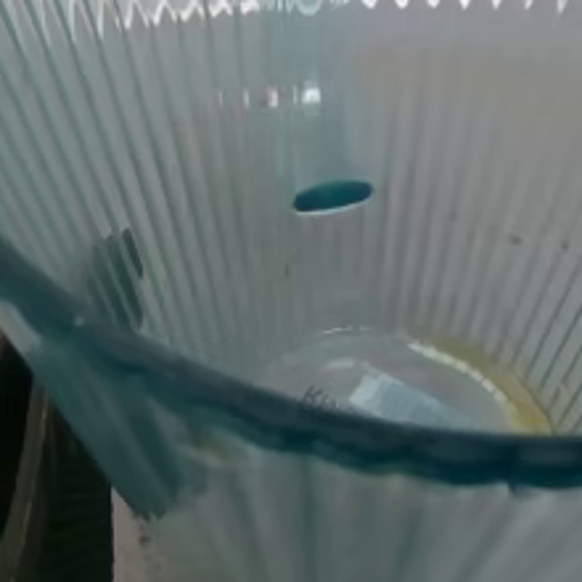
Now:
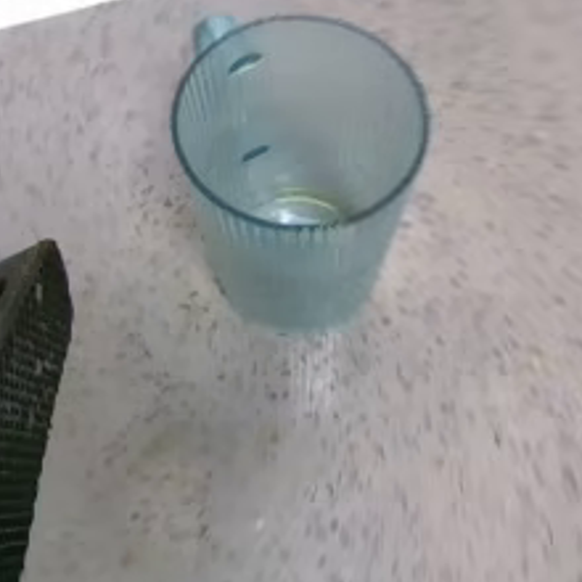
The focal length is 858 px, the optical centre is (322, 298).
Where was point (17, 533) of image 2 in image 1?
on the gripper
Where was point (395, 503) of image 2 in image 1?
out of view
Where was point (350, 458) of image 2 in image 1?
out of view
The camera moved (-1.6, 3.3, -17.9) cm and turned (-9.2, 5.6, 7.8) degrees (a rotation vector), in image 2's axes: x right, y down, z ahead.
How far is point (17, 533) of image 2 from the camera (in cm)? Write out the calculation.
Same point in image 1: it moves with the camera, so can't triangulate
Depth by eye ≈ 9.7 cm
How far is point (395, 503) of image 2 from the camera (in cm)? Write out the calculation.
Same point in image 1: out of view, so can't triangulate
Depth by eye ≈ 34.2 cm
